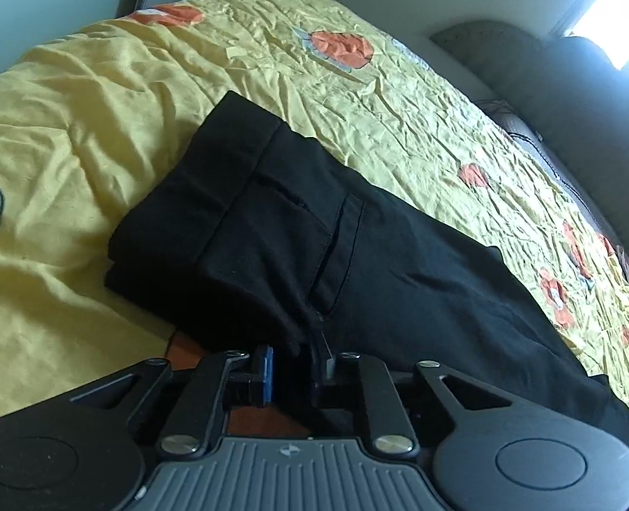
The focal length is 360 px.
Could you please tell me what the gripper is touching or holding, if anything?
Black folded fabric, apparently a garment
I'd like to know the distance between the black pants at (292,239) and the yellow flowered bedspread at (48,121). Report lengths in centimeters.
About 16.2 cm.
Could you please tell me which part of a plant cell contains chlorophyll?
The chloroplast
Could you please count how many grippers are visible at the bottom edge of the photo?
One
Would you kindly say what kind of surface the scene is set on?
A bed with a patterned cover
